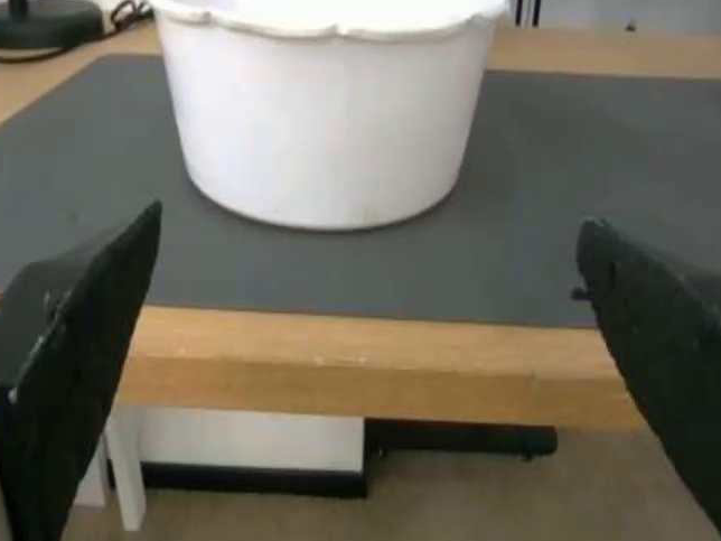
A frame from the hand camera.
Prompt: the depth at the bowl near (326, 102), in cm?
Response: 28.3

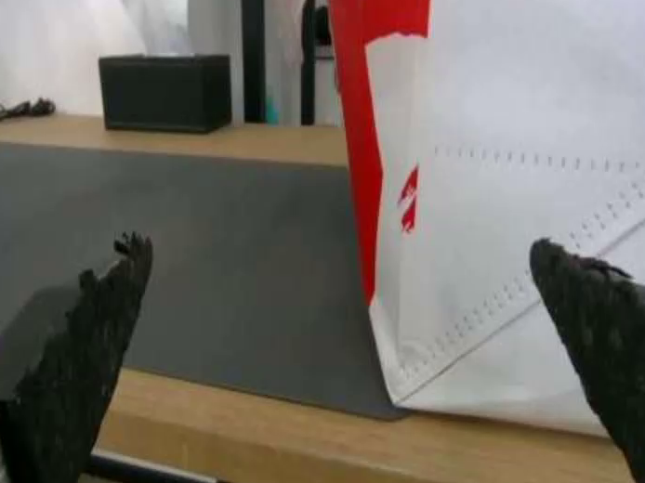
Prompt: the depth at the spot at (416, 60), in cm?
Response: 21.1

